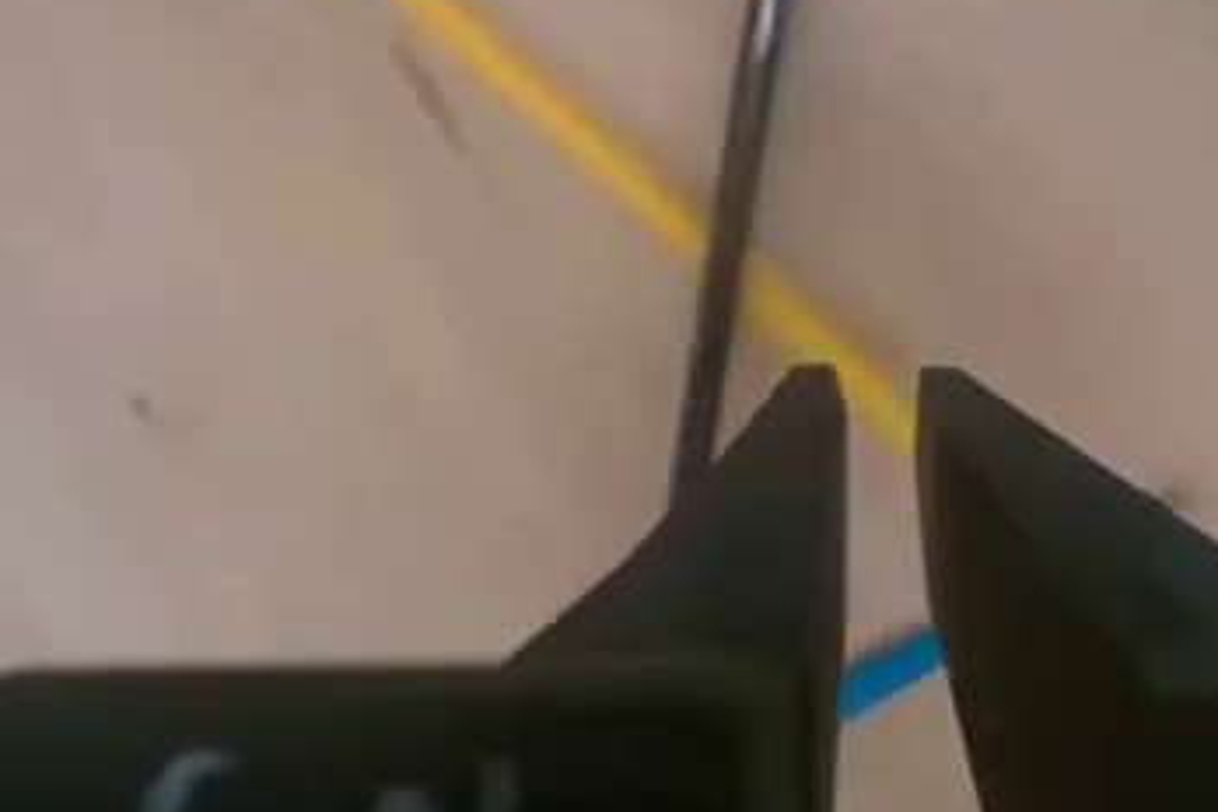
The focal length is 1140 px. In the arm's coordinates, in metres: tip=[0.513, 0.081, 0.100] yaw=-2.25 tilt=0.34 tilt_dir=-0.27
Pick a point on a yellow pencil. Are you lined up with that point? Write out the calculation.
Yellow pencil: pixel (449, 22)
Spot straight below the gripper: (917, 320)
Offset right in the picture ≈ -0.090 m
Offset up in the picture ≈ 0.057 m
Picture right, in the arm's axes = (cos(yaw), sin(yaw)) = (cos(-2.25), sin(-2.25)) = (-0.628, -0.778)
Picture up, in the arm's axes = (-sin(yaw), cos(yaw)) = (0.778, -0.628)
Move = offset right · picture right + offset up · picture up = -0.090 · (-0.628, -0.778) + 0.057 · (0.778, -0.628) = (0.101, 0.034) m
Goal = tip + move = (0.513, 0.081) + (0.101, 0.034) = (0.614, 0.115) m
Distance to move = √(0.101² + 0.034²) = 0.107 m
Lined up (within 0.02 m)? 0.107 ≥ 0.02, so no
